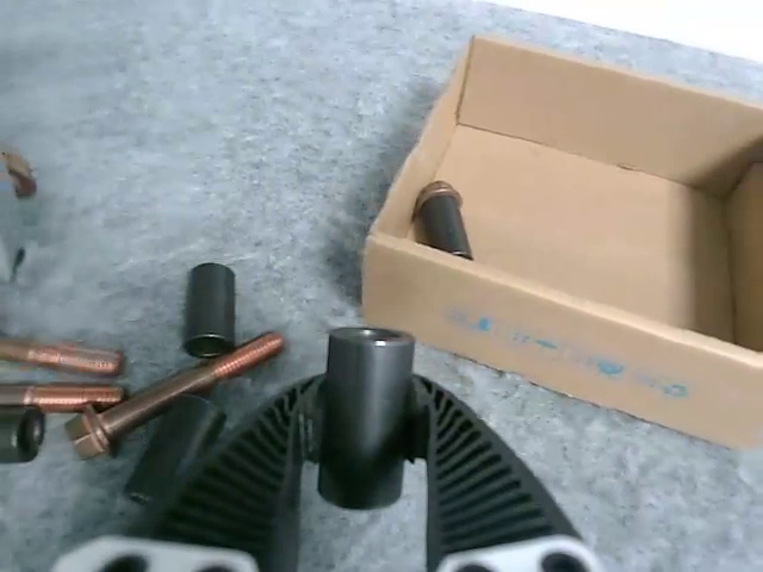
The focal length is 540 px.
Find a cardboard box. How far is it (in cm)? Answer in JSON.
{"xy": [549, 344], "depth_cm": 17.9}
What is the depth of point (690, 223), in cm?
26.0
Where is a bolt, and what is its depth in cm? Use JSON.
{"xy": [172, 391], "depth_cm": 18.0}
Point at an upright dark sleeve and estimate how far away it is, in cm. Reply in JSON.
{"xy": [366, 405], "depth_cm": 11.3}
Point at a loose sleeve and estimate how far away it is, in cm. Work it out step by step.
Position in the image: (209, 311)
Edges: (209, 262), (209, 358)
Apparent size = 358 - 262 = 96 px
True size ≈ 3.7 cm
Distance = focal length × true size / apparent size = 540 × 3.7 / 96 = 20.8 cm
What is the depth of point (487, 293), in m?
0.171
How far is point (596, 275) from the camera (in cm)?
23.5
